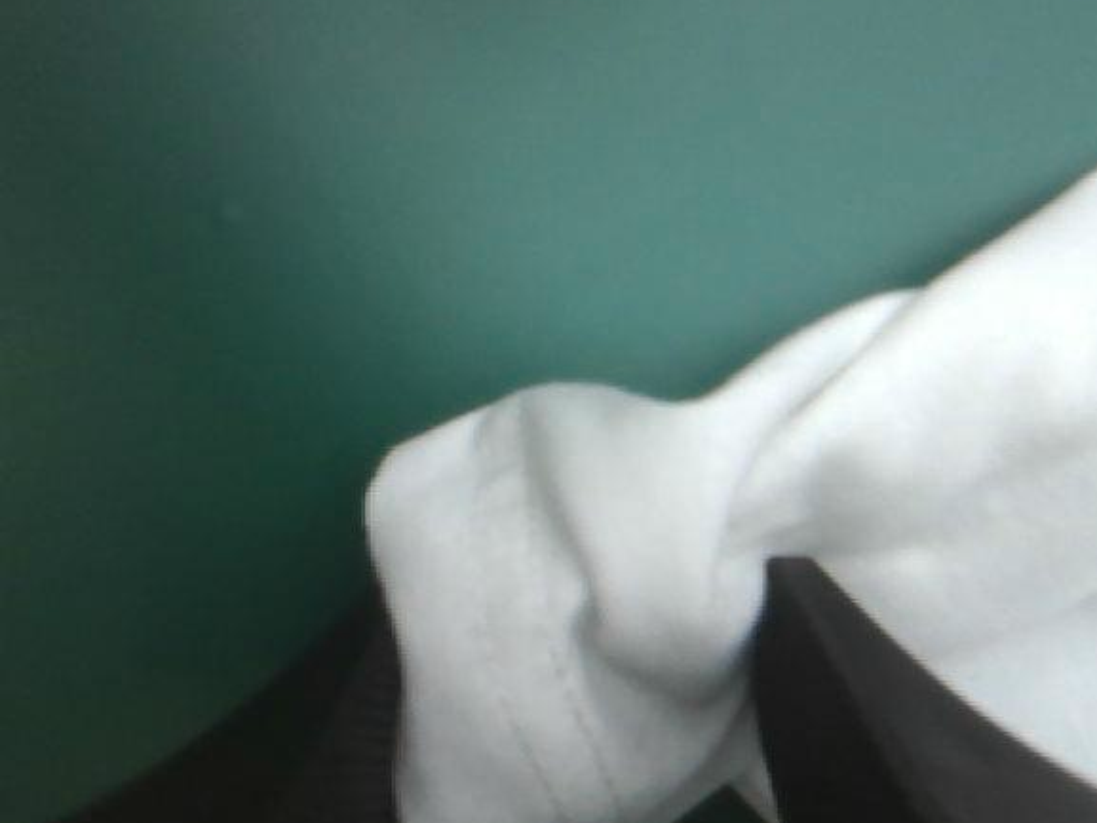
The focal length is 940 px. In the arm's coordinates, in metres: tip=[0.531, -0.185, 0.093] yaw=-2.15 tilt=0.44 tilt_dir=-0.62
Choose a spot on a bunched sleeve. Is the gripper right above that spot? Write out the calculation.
Bunched sleeve: pixel (592, 614)
Where the gripper would land: (612, 625)
Gap right in the picture ≈ -0.003 m
Gap up in the picture ≈ 0.004 m
Picture right, in the arm's axes = (cos(yaw), sin(yaw)) = (cos(-2.15), sin(-2.15)) = (-0.547, -0.837)
Picture up, in the arm's axes = (-sin(yaw), cos(yaw)) = (0.837, -0.547)
Move = gap right × picture right + gap up × picture up = -0.003 × (-0.547, -0.837) + 0.004 × (0.837, -0.547) = (0.005, 0.000) m
Goal = tip + move = (0.531, -0.185) + (0.005, 0.000) = (0.536, -0.185) m
Length of the move = √(0.005² + 0.000²) = 0.005 m
Lined up (within 0.02 m)? 0.005 < 0.02, so yes
